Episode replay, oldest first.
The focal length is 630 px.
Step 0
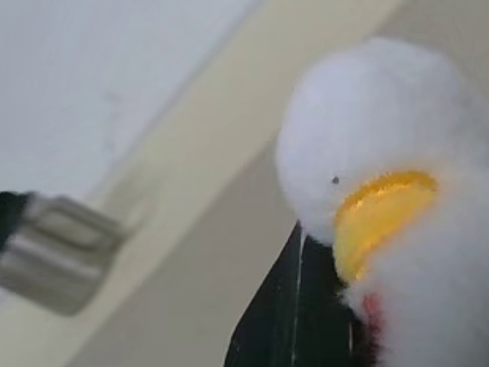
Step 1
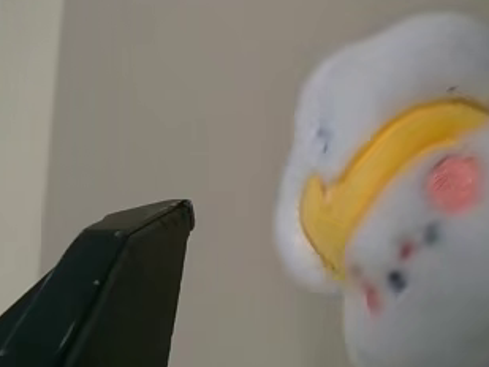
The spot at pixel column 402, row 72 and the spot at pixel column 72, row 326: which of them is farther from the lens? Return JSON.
{"estimate": "spot at pixel column 402, row 72"}
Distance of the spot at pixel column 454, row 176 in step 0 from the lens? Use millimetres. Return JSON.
{"estimate_mm": 65}
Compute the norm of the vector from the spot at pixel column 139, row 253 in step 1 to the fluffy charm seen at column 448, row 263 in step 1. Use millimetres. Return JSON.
{"estimate_mm": 40}
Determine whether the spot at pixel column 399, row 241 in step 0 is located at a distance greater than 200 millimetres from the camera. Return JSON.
{"estimate": false}
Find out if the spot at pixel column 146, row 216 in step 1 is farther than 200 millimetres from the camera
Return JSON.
{"estimate": false}
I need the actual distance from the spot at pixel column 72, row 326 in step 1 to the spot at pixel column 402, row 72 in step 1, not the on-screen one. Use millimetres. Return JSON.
{"estimate_mm": 61}
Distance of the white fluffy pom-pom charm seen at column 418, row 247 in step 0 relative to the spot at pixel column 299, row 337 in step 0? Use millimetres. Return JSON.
{"estimate_mm": 15}
